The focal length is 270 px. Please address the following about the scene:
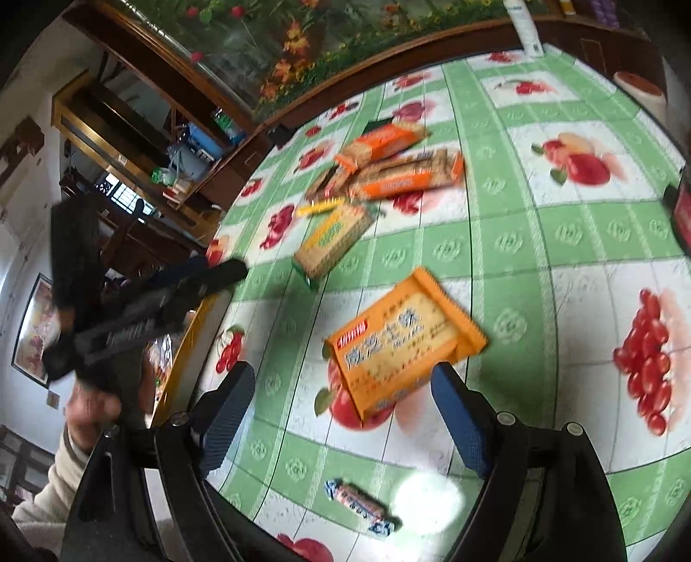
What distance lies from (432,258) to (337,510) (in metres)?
0.205

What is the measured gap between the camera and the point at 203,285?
14.3cm

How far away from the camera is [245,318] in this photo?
319mm

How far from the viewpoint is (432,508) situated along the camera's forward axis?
0.113 m

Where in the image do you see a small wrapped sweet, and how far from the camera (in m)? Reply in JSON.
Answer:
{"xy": [358, 508], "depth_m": 0.126}

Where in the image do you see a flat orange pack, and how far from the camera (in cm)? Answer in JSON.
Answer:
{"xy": [406, 341], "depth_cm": 16.3}

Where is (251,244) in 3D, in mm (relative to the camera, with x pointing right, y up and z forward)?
(-149, 77, 414)

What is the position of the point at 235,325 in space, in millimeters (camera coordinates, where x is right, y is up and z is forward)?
(-139, -44, 326)

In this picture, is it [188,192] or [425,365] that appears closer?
[425,365]

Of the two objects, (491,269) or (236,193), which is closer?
(491,269)

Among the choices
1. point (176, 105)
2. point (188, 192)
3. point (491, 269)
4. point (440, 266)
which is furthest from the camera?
point (188, 192)

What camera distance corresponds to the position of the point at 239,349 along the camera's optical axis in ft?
0.971

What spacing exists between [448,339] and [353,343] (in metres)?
0.067

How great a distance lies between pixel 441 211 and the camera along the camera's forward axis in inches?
8.63

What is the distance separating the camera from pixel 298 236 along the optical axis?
0.338m

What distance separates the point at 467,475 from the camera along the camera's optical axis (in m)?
0.114

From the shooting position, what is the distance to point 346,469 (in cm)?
15.8

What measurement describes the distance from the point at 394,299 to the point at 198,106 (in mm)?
1790

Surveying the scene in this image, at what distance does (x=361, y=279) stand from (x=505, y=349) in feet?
0.450
